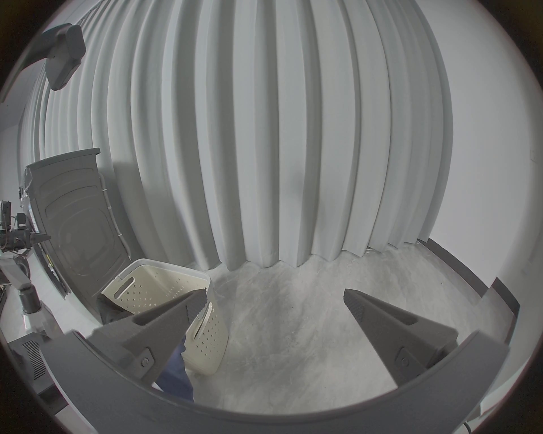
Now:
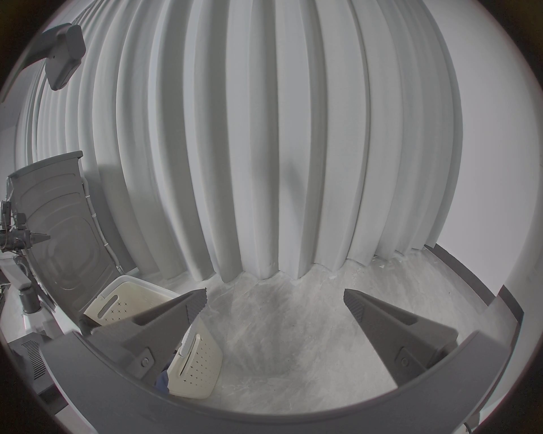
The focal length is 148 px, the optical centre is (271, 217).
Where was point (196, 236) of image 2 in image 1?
[205, 227]
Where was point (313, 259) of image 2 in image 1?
[310, 250]
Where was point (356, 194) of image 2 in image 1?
[347, 189]
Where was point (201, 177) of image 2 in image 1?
[212, 173]
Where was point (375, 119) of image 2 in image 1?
[366, 122]
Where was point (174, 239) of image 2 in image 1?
[183, 231]
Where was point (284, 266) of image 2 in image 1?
[284, 256]
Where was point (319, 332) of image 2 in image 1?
[316, 313]
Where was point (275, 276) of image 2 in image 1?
[276, 265]
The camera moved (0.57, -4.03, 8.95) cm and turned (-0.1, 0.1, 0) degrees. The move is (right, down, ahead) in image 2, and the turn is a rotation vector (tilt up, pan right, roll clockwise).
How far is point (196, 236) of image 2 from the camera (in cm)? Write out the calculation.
In image 1: (205, 227)
Lens distortion: too large to triangulate
Depth by eye ≈ 69.8 cm
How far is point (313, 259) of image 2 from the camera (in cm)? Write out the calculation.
In image 1: (310, 250)
Lens distortion: small
Without the rotation = (310, 250) rotated by (0.1, -0.1, 0) degrees = (310, 250)
Shift in y = 250 - 259 = -9 px, too small to triangulate
Depth by eye ≈ 87.3 cm
